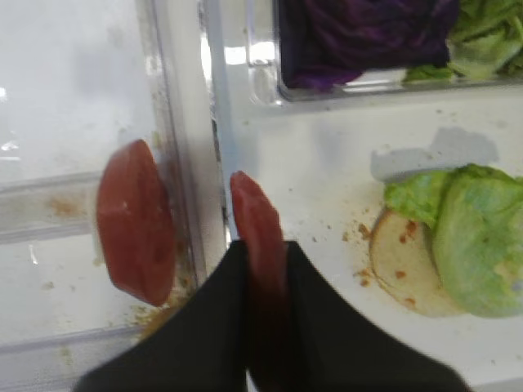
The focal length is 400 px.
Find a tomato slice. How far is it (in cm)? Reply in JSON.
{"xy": [133, 211], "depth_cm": 16.9}
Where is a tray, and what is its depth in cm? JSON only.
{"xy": [84, 87], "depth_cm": 22.9}
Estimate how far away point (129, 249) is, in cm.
17.4
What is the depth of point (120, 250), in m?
0.174
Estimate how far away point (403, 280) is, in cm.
24.9
